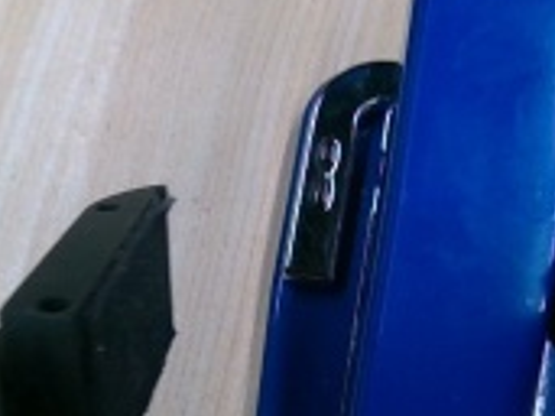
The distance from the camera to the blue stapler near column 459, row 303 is 7.9 cm.
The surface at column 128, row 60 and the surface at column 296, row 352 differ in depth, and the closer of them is the surface at column 296, row 352.
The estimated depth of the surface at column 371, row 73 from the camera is 13.9 cm.
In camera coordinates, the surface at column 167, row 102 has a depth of 15.9 cm.
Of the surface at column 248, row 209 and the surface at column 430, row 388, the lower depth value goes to the surface at column 430, row 388.
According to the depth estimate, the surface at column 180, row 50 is 16.3 cm from the camera.
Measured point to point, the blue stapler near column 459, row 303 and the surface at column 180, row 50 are 10.5 cm apart.
